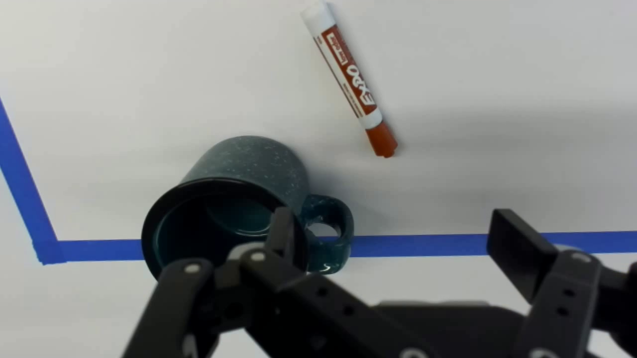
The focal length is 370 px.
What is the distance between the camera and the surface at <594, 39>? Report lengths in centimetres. Approximately 25 cm
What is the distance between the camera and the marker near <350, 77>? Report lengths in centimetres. Approximately 25 cm
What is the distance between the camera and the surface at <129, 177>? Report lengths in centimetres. Approximately 31 cm
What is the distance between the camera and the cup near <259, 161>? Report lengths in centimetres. Approximately 24 cm
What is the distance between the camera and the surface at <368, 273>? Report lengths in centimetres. Approximately 34 cm
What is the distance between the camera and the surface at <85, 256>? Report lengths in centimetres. Approximately 34 cm
